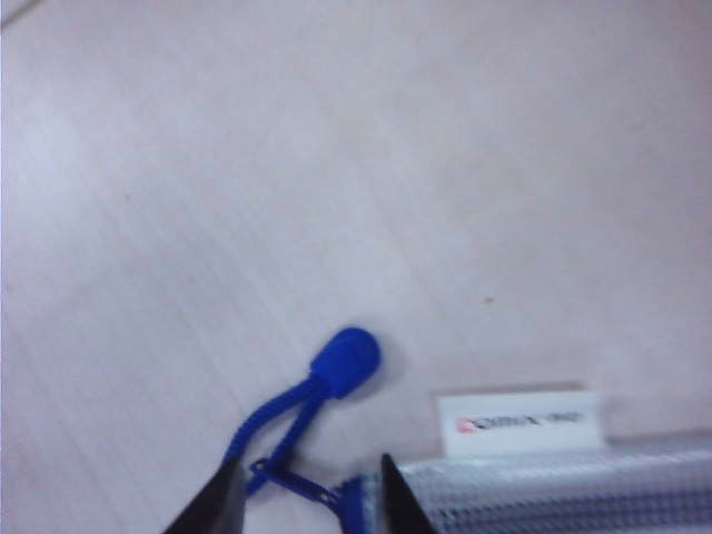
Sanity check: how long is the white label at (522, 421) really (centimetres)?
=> About 4.1 cm
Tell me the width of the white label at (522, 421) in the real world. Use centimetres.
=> About 1.6 cm
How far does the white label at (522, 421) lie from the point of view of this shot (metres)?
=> About 0.133 m
